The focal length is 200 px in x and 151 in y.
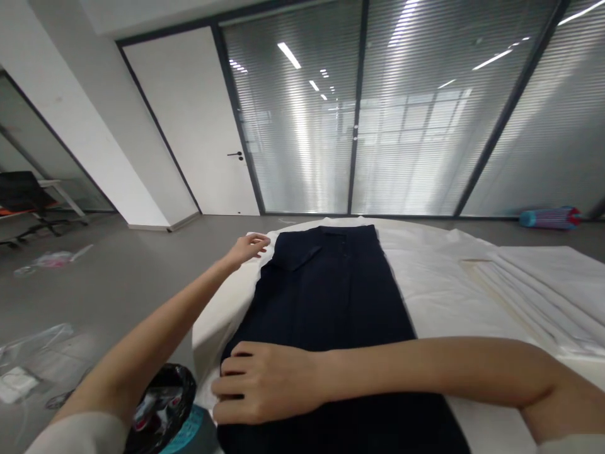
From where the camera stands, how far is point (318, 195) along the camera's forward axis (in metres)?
5.23

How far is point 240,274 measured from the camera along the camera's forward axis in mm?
514

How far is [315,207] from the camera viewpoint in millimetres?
5199

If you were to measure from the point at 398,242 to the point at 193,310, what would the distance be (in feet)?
1.88

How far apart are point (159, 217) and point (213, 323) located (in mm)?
2534

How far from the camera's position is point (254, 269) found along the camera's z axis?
1.756ft

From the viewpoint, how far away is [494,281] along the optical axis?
0.44 m

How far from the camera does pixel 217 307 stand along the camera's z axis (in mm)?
421

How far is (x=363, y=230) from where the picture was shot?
68.3 cm

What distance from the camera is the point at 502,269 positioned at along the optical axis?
0.43m

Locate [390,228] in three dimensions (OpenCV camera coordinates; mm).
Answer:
(299, 5, 693)

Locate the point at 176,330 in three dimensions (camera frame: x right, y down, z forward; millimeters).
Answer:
(-182, 197, 280)

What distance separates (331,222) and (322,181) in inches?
199.16

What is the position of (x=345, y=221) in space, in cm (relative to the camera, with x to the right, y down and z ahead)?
(16.6, -2.7, 78.0)

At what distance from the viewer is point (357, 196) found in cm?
380.1

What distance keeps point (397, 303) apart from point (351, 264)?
0.15 metres

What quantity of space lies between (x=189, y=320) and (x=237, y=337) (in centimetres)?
11.0
